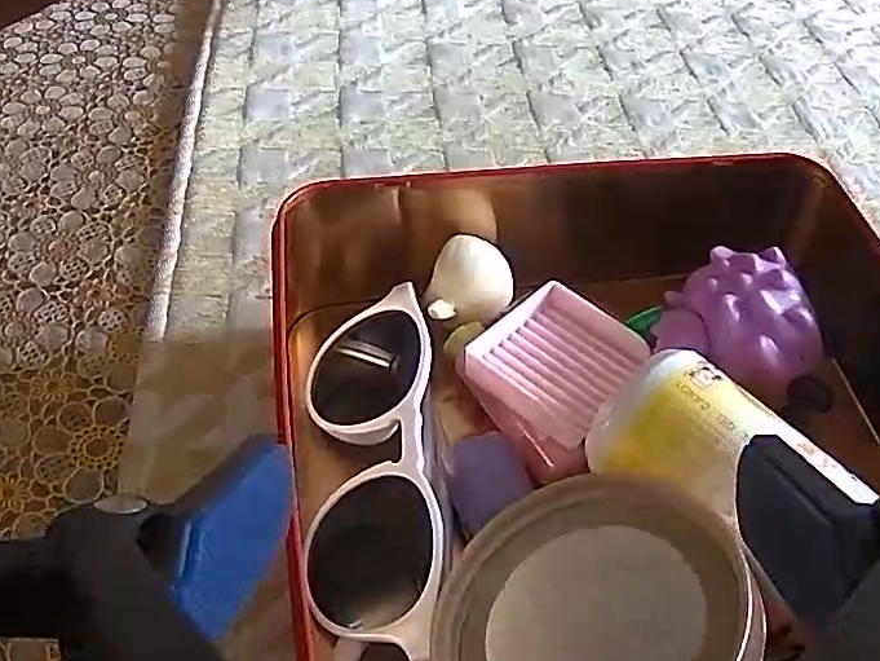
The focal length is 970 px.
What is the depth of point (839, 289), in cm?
31.2
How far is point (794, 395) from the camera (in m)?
0.280
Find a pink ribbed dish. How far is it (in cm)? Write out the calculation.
Pixel: (551, 361)
Endpoints: (499, 427), (626, 327)
Span in pixels = sqrt((626 - 499)^2 + (427 - 327)^2) = 162 px
True span: about 4.8 cm
Depth = focal length * true span / span in pixels = 970 * 4.8 / 162 = 28.7 cm
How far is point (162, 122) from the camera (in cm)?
42.3
